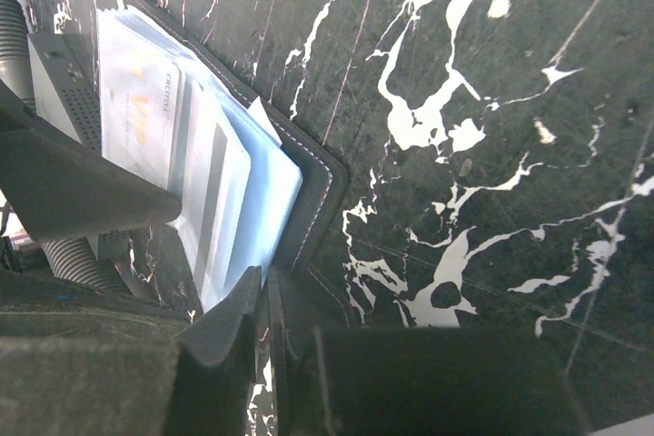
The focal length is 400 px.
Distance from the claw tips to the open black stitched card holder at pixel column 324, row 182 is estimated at 47mm.
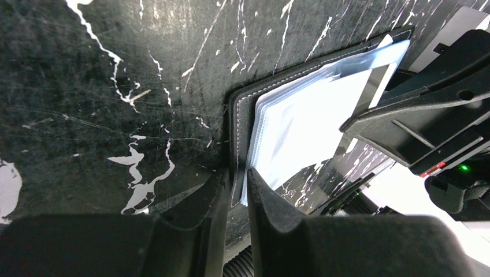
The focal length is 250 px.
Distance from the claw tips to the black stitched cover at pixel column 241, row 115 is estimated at 44mm.
